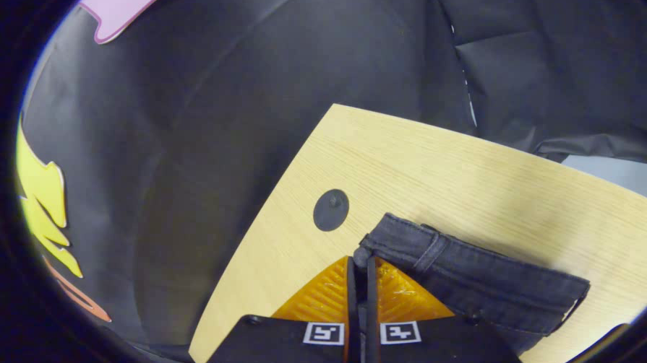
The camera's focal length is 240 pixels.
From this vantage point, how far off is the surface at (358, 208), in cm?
23.6 cm.
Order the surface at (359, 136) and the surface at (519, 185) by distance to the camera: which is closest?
The surface at (519, 185).
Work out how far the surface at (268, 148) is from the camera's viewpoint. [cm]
38.1 cm.
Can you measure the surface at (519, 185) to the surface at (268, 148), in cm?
35.5 cm.
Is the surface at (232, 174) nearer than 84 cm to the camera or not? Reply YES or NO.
YES.
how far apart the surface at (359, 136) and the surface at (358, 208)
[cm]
11.4 cm.
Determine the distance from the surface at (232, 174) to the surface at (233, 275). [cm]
20.5 cm.
